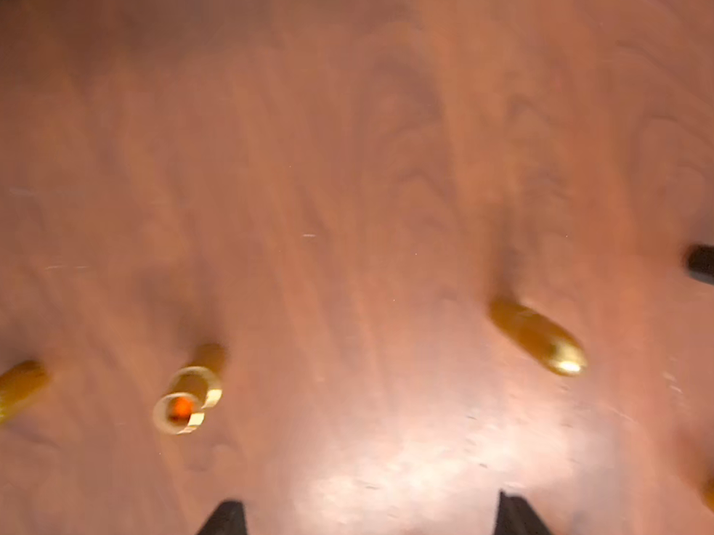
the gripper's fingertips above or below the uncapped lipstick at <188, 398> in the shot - below
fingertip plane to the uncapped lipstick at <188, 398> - 9.0 centimeters
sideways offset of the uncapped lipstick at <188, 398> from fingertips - 7.8 centimeters left
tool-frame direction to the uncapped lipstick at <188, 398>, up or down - down
